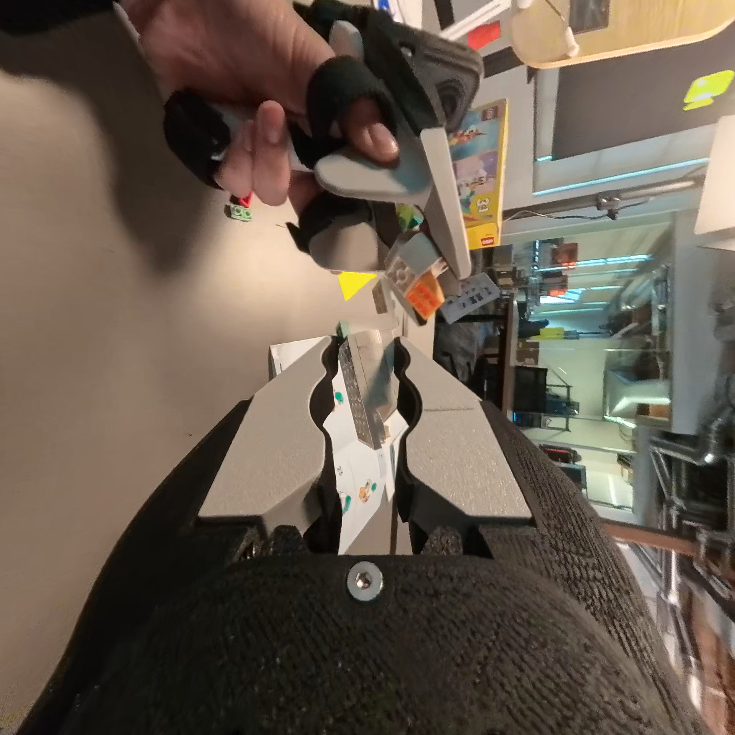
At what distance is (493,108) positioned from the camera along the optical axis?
1.339 ft

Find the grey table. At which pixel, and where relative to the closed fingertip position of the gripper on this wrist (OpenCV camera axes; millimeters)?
[99,318], offset (-128, -10, -5)

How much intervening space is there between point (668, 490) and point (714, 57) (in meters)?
5.097

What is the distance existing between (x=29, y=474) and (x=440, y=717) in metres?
0.176

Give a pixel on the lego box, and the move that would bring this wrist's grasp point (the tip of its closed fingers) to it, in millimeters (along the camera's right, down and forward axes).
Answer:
(477, 179), offset (139, -224, 236)

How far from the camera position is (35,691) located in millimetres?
132

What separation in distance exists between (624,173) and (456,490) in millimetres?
5753

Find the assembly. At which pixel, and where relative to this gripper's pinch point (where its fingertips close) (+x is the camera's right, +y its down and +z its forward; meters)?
(414, 278), offset (0.023, -0.029, -0.004)

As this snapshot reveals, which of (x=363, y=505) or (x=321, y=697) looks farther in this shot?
(x=363, y=505)

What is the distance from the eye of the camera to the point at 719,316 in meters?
3.702

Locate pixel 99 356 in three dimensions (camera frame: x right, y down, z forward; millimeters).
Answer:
(-129, -5, 149)

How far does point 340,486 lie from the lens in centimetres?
32.5

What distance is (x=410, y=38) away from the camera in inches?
5.31

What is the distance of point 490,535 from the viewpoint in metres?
0.060

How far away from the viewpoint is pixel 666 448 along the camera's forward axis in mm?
4184

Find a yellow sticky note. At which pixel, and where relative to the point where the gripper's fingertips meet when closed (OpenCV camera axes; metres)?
[354,284], offset (-0.015, -0.082, 0.201)

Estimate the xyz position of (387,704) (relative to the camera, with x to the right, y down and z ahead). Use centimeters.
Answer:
(0.3, 4.2, 3.9)

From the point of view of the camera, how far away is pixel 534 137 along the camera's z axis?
353.6 cm

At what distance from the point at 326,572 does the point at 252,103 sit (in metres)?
0.202

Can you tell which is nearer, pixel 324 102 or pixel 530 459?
pixel 530 459

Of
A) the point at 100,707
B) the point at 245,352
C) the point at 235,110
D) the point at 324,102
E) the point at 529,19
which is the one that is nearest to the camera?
the point at 100,707
